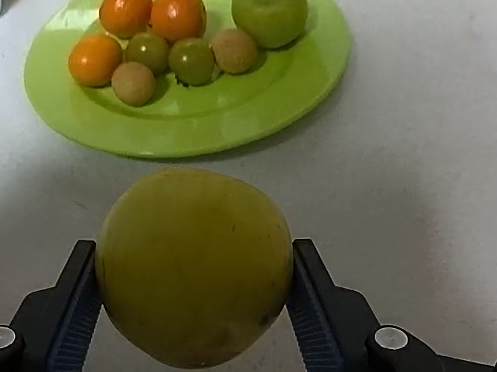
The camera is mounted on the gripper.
Rejecting the object shown lower in the frame, which of the large yellow-green fruit at 193,251 or the green apple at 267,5 would be chosen?
A) the large yellow-green fruit B) the green apple
B)
Moving straight at a fixed speed, which of the large yellow-green fruit at 193,251 or the green apple would take the camera fewer seconds to touch?
A) the green apple B) the large yellow-green fruit
B)
